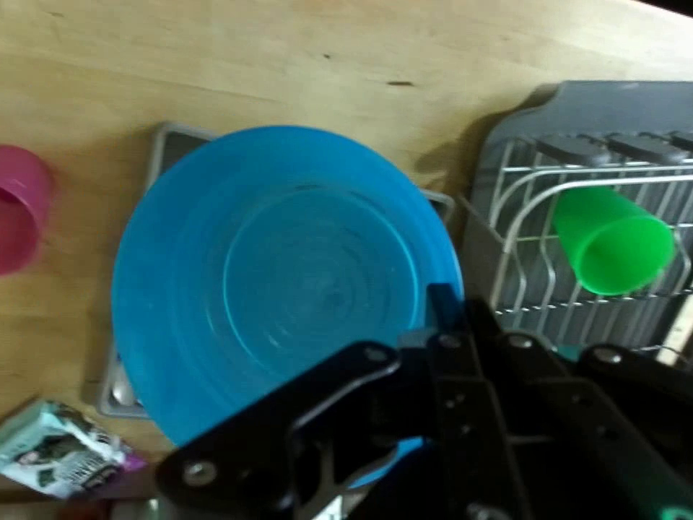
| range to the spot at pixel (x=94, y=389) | 54.4 cm |
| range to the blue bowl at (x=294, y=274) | 20.5 cm |
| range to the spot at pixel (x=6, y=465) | 53.4 cm |
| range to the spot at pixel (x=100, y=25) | 37.4 cm |
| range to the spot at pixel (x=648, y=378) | 11.0 cm |
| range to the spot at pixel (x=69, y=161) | 41.9 cm |
